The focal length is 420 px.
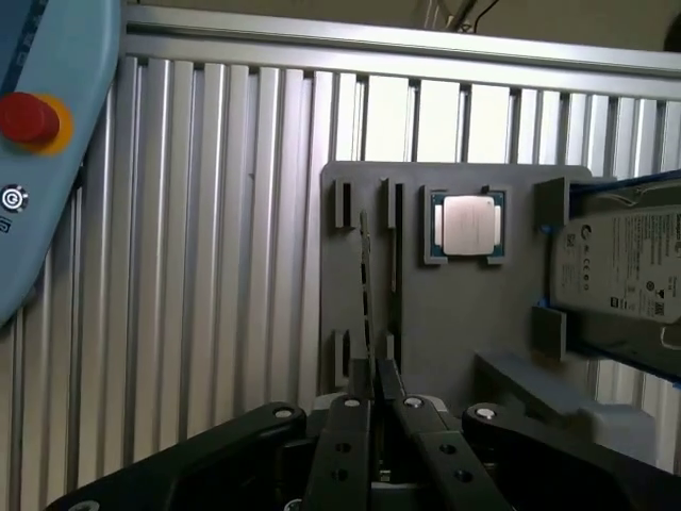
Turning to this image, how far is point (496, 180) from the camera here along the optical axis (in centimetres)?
31.0

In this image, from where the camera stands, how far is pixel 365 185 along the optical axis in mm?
303

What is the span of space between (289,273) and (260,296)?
0.028 metres

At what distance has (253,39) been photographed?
1.003 ft

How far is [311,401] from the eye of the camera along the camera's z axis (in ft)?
1.031

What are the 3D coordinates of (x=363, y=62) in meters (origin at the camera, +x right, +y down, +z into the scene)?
(0.017, -0.146, 0.308)

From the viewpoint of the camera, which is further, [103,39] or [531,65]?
[531,65]

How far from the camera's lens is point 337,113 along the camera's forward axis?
308mm

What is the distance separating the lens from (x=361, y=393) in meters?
0.123

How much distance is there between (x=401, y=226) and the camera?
29.5 centimetres

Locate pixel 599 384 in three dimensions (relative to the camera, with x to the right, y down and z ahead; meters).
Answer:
(0.207, 0.099, 0.330)

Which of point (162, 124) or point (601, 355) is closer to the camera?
point (601, 355)

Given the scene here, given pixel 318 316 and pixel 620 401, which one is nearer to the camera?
pixel 318 316

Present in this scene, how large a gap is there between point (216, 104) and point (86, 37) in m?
0.085

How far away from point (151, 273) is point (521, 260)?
27.4 centimetres

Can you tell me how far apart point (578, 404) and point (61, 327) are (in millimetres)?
333

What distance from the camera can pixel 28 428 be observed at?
0.300 m
